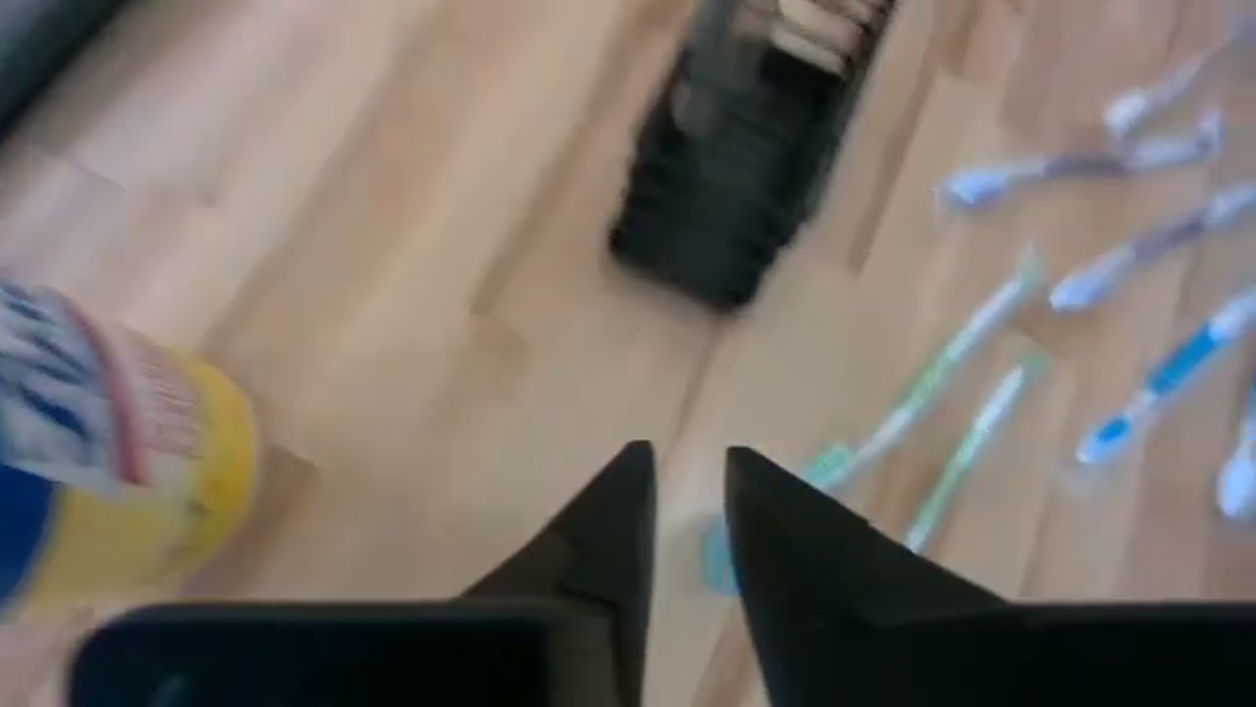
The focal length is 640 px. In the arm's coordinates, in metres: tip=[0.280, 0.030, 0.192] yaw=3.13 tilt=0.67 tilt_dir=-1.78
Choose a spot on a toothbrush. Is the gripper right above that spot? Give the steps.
Toothbrush: pixel (1084, 287)
Going straight down, the gripper lands at: (587, 530)
Error right in the image: about 0.317 m
Error up in the image: about 0.152 m
Image right, in the arm's axes = (cos(yaw), sin(yaw)) = (cos(3.13), sin(3.13)) = (-1.000, 0.012)
Image up, in the arm's axes = (-sin(yaw), cos(yaw)) = (-0.012, -1.000)
Move = error right * image right + error up * image up = 0.317 * (-1.000, 0.012) + 0.152 * (-0.012, -1.000) = (-0.319, -0.148) m
New position = tip + move = (0.280, 0.030) + (-0.319, -0.148) = (-0.039, -0.118) m
Distance to move = sqrt((-0.319)^2 + (-0.148)^2) = 0.352 m
Lined up (within 0.02 m)? 0.352 >= 0.02, so no
